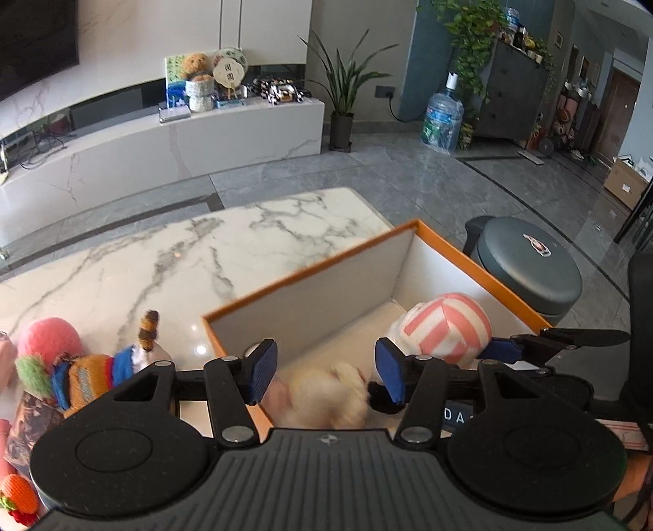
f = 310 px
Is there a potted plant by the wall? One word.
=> Yes
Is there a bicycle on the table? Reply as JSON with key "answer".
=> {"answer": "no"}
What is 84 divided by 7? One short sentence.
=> 84 divided by 7 is 12.
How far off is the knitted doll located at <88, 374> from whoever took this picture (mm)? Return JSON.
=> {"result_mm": 187}
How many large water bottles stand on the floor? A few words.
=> Just one bottle.
